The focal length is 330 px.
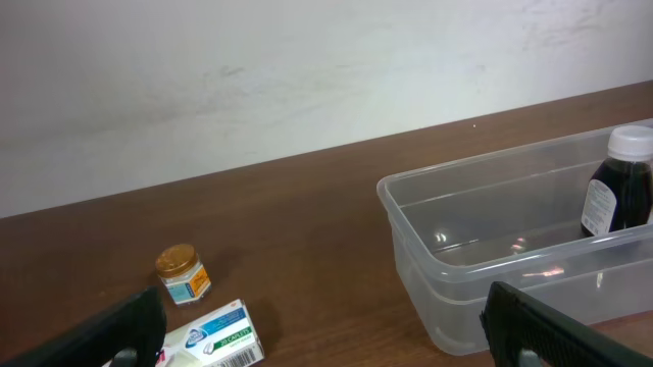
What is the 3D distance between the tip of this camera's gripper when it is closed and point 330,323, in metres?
0.21

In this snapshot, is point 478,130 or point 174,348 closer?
point 174,348

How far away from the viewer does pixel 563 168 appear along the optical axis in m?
0.33

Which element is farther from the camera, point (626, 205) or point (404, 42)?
point (404, 42)

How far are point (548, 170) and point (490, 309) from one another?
0.29 meters

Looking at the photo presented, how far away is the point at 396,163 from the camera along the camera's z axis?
53.5 cm

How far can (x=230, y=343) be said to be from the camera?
0.832ft

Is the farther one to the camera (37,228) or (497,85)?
(497,85)

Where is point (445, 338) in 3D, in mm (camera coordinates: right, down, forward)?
(88, 115, 246)

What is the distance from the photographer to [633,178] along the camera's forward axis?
0.906ft

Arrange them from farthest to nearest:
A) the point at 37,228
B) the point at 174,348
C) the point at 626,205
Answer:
the point at 37,228 → the point at 626,205 → the point at 174,348

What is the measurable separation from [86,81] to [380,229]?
0.49 metres

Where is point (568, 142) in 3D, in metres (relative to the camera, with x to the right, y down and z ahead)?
(0.231, -0.041, 0.314)

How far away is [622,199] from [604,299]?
10.0cm

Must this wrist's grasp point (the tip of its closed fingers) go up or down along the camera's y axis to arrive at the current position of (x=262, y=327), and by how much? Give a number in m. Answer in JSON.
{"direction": "down", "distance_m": 0.096}

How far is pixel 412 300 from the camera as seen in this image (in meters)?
0.30

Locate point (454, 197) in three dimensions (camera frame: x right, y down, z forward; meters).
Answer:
(0.122, 0.012, 0.320)

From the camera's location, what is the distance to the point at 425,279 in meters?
0.22

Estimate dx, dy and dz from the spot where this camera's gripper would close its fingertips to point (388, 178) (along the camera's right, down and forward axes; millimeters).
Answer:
(54, -39, 200)

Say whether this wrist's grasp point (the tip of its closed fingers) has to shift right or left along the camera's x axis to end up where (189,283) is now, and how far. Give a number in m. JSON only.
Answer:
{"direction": "left", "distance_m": 0.133}

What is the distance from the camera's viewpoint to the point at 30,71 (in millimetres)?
483

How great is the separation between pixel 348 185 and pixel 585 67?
0.56m

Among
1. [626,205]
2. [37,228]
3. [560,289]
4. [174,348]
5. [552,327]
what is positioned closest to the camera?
[552,327]

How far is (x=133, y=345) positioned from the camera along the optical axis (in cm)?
8.0

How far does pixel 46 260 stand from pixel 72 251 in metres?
0.03

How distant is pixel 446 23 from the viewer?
0.57m

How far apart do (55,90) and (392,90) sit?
54.3 centimetres
